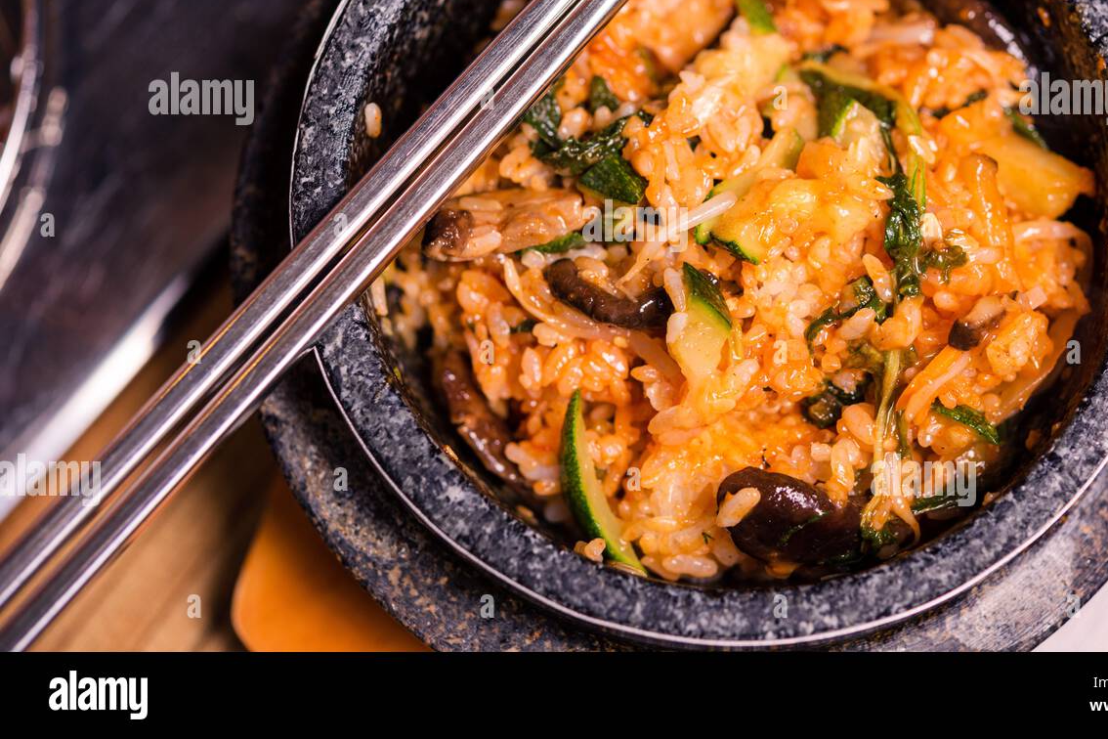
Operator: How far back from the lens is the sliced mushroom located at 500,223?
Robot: about 12.5 inches
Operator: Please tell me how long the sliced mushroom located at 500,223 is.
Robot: about 1.2 inches
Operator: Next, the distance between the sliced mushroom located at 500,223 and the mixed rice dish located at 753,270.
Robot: about 1.9 inches
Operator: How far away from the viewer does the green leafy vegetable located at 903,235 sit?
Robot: about 12.2 inches
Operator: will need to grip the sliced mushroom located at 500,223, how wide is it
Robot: about 0.5 inches
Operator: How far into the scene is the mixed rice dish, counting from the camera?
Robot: about 12.1 inches
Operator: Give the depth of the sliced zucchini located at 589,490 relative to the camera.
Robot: about 12.2 inches
